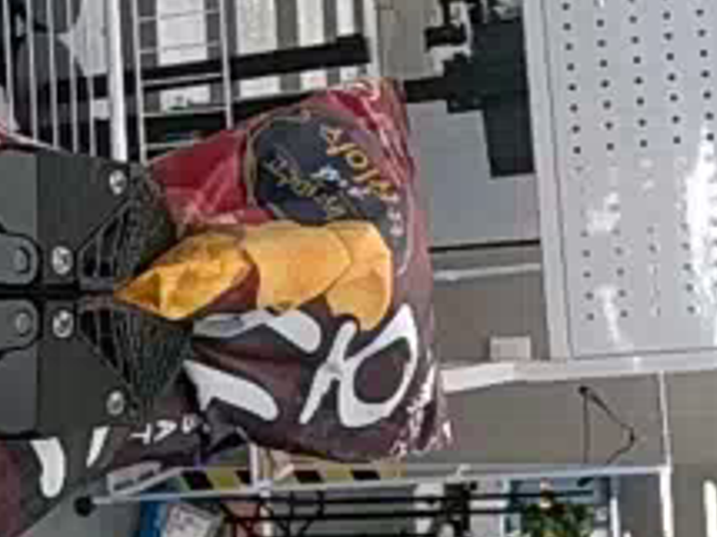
Point (475, 345): less than 0.93 metres from camera? Format: JSON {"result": false}
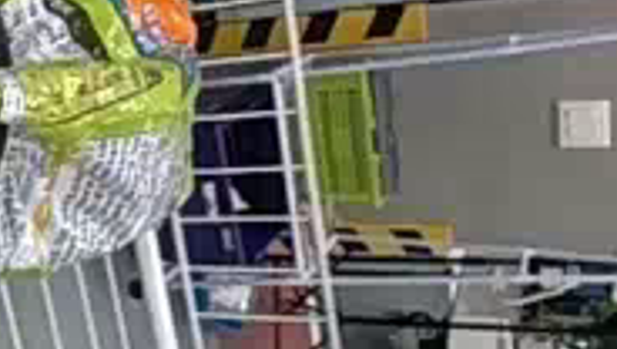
Point (404, 115): less than 1 metre from camera? Format: JSON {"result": false}
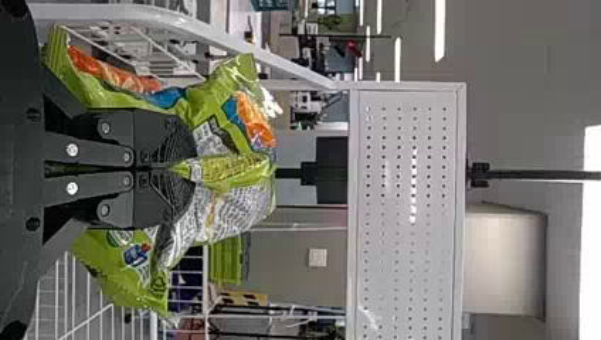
Point (509, 217): less than 1 metre from camera? Format: JSON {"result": false}
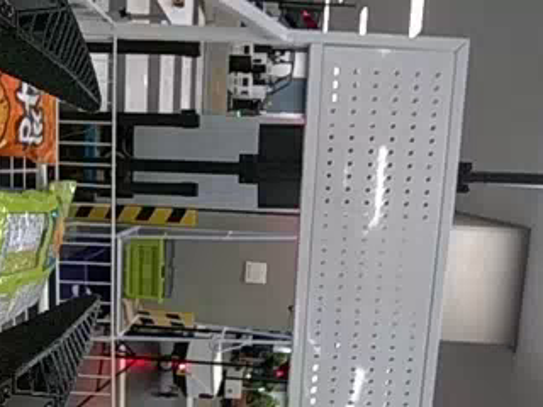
Point (404, 389): less than 0.3 metres from camera? Format: JSON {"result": false}
